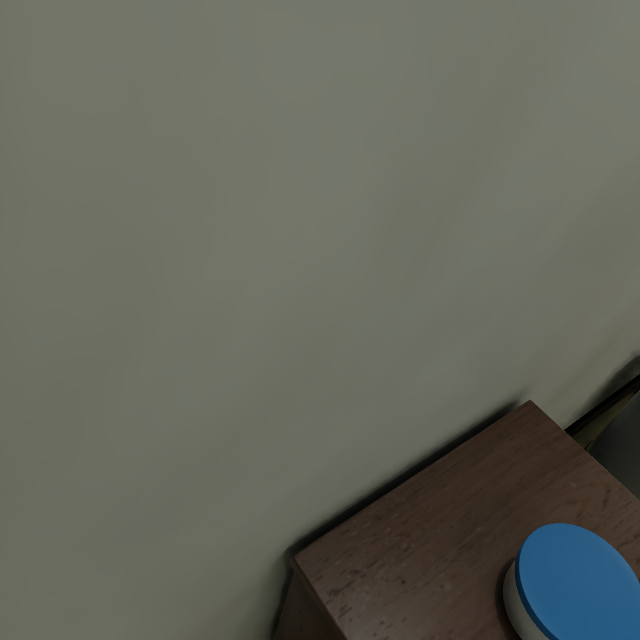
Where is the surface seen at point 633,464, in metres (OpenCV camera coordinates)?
(0.688, 0.317, 1.225)

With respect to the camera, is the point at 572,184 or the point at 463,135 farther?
the point at 572,184

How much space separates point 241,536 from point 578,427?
1.17 m

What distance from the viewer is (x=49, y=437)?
0.27 metres

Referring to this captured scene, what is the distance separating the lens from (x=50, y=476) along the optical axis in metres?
0.29

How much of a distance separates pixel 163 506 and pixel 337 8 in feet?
1.05

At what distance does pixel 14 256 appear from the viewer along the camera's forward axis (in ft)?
0.64

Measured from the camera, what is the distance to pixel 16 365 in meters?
0.23

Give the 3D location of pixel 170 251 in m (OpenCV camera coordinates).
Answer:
(-0.063, -0.029, 0.234)

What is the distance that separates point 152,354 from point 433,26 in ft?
0.64

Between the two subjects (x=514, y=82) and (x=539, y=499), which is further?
(x=539, y=499)

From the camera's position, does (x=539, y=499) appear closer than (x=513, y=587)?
No

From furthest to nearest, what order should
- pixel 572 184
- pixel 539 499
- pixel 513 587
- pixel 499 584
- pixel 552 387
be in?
1. pixel 552 387
2. pixel 539 499
3. pixel 499 584
4. pixel 513 587
5. pixel 572 184

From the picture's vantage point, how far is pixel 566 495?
2.322 ft

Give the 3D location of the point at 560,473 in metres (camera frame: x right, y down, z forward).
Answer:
(0.314, 0.201, 0.729)

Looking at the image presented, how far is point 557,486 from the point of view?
715 millimetres

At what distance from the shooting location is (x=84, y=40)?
16.2cm

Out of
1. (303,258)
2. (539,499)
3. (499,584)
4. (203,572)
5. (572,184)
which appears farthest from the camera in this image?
(539,499)

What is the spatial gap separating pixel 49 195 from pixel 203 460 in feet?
0.76

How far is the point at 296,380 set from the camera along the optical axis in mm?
376

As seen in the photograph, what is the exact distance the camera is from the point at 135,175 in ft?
0.66

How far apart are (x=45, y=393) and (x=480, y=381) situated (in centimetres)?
50.5

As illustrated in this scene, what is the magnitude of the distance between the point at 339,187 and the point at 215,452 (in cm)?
20.2
